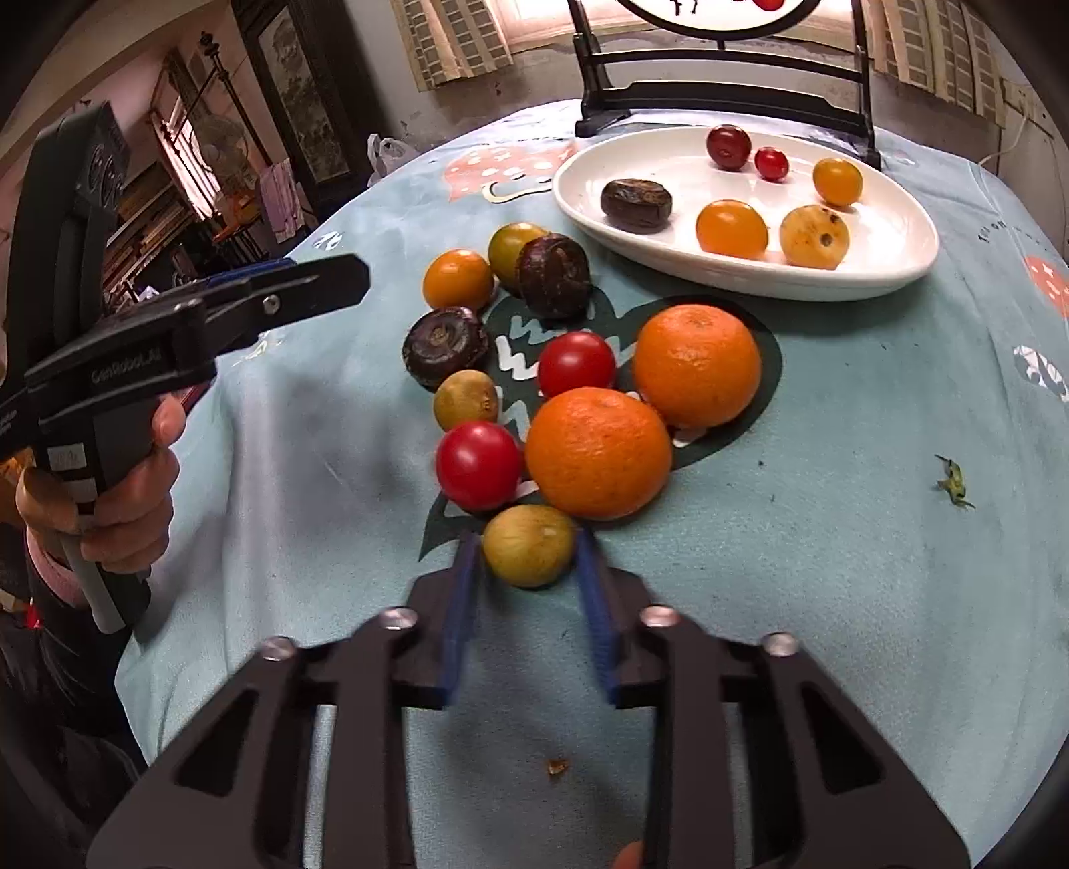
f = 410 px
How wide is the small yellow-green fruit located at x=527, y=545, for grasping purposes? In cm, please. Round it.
3 centimetres

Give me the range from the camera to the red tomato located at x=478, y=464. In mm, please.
Its depth is about 131 millimetres.

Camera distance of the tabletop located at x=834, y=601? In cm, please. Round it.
Its depth is about 9 centimetres.

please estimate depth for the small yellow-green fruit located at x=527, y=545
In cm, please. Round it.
Close to 11 centimetres.

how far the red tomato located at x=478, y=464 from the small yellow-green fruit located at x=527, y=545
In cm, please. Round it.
Estimated: 3 centimetres.

